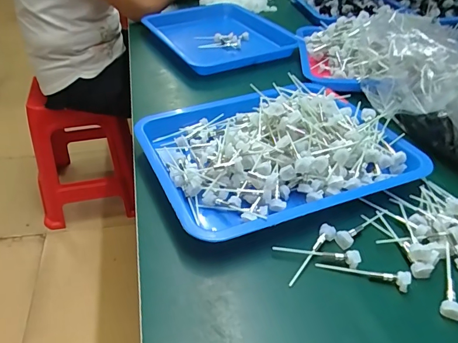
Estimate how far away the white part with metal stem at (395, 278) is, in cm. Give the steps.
Endpoints: (316, 266), (411, 276)
Real span ≈ 9.6 cm
Span in pixels = √((411 − 316)² + (276 − 266)²) = 96 px
Focal length ≈ 380 px
Depth = focal length × real span / span in pixels = 380 × 9.6 / 96 = 38.0 cm
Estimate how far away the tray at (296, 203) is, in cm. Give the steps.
Endpoints: (180, 224), (420, 149)
Real span ≈ 34.1 cm
Span in pixels = √((420 − 180)² + (224 − 149)²) = 251 px
Depth = focal length × real span / span in pixels = 380 × 34.1 / 251 = 51.6 cm
